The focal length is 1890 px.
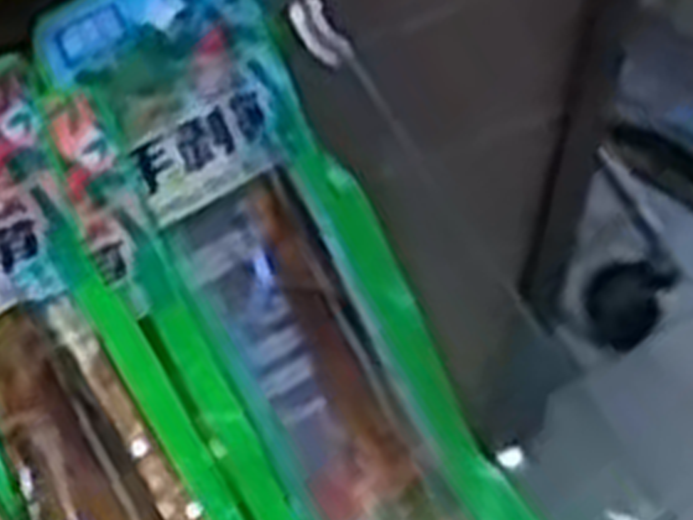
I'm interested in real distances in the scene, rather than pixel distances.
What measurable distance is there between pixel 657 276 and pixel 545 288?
1.49 metres

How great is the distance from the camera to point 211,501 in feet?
2.03

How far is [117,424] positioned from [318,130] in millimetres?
149

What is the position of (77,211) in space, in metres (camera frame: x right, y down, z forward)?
(-0.090, -0.016, 0.637)

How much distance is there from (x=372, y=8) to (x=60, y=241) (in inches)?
12.31

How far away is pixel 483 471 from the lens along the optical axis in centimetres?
69.8

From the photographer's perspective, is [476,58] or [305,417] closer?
[305,417]

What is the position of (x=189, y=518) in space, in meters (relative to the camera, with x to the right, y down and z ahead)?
(-0.051, 0.084, 0.614)

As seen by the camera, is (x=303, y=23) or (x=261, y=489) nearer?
(x=261, y=489)

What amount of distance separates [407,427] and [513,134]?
2.013 feet

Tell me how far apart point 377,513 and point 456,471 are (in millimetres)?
39

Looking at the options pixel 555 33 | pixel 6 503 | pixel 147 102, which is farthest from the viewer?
pixel 555 33

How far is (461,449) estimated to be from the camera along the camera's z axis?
2.286ft

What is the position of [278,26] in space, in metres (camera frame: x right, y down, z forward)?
(-0.025, -0.087, 0.707)

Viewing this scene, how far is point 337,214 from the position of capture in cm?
69.3

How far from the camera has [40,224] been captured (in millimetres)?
629

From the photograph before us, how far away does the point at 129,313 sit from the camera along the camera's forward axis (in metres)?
0.64

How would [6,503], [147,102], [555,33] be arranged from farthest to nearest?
1. [555,33]
2. [147,102]
3. [6,503]

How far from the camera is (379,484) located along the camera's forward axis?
670 mm

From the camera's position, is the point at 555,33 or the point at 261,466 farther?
the point at 555,33

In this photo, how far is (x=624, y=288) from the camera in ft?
9.17

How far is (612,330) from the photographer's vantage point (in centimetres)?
282.5

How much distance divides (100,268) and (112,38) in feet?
0.25
